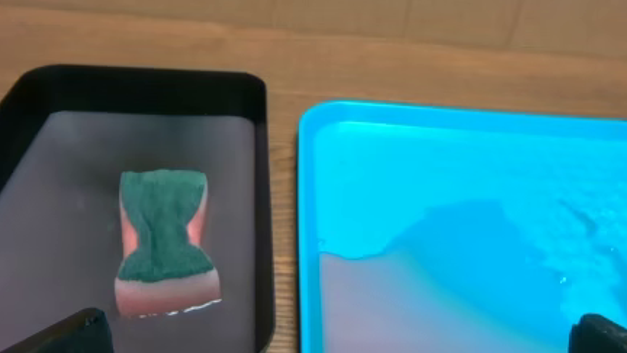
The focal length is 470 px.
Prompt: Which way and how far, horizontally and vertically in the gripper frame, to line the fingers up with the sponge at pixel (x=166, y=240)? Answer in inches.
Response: 3.9 in to the left / 3.2 in down

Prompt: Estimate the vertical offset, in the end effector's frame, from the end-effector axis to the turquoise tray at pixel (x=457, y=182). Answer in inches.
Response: 4.2 in down

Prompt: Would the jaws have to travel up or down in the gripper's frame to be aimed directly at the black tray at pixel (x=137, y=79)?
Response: down

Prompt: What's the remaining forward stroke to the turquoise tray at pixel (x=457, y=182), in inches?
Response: about 10.7 in

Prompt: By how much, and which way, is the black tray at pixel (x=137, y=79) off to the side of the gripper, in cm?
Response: 16.7 cm to the left

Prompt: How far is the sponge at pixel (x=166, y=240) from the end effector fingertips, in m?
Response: about 0.197 m

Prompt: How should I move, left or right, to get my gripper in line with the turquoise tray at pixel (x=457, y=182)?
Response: right

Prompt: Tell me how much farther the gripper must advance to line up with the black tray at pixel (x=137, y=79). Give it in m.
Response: about 0.305 m

